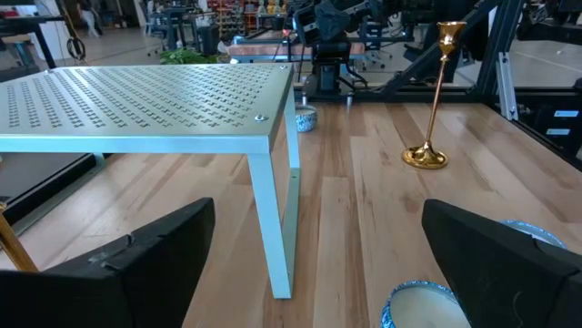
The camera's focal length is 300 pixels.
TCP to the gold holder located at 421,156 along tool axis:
33.1 cm
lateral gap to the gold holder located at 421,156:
right 18.4 cm
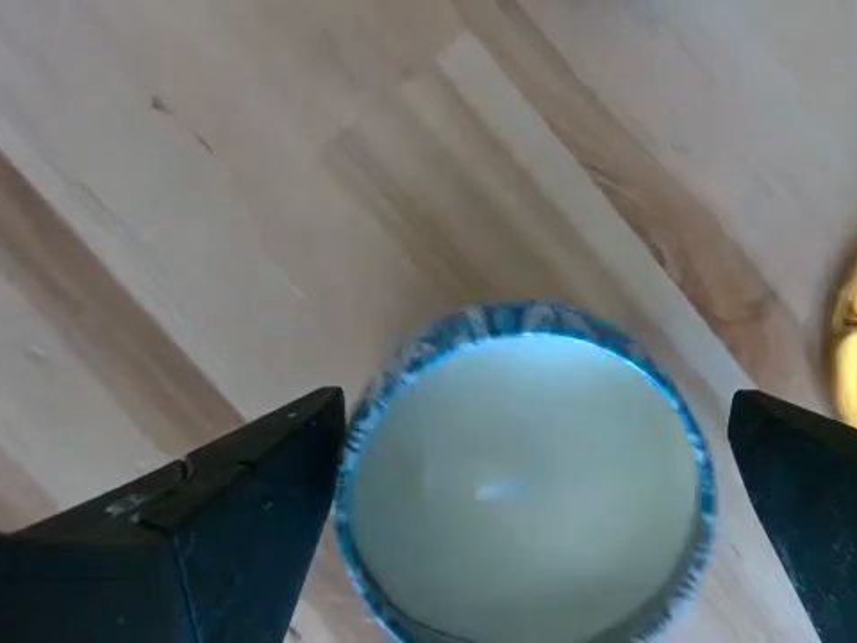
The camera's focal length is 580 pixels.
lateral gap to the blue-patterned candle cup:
left 0.4 cm
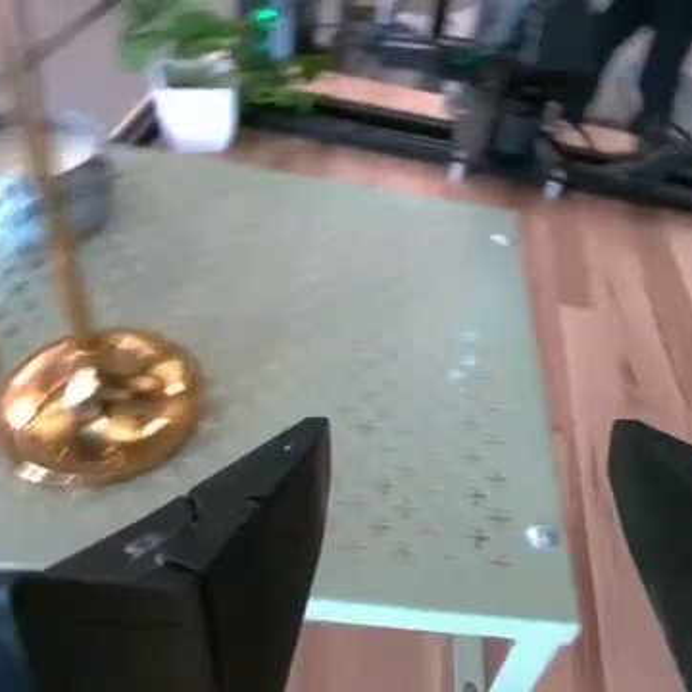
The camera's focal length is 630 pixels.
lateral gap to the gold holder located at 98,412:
left 11.3 cm
